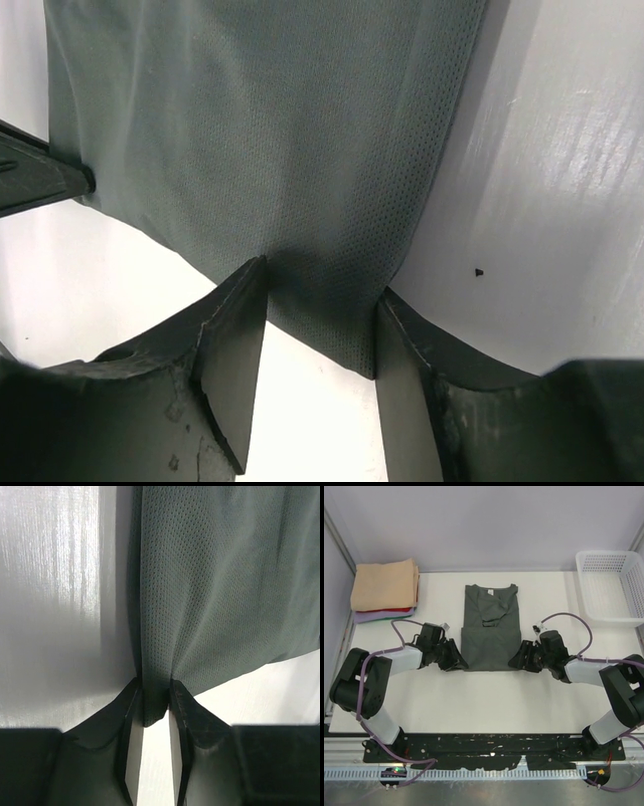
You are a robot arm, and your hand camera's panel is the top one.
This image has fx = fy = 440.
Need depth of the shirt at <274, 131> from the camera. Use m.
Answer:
0.150
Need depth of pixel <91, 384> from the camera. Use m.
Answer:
0.044
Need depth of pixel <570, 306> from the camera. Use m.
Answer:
0.116
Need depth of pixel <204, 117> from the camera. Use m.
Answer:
0.169
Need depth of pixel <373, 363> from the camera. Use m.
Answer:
0.146
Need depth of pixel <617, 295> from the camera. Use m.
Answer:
0.109
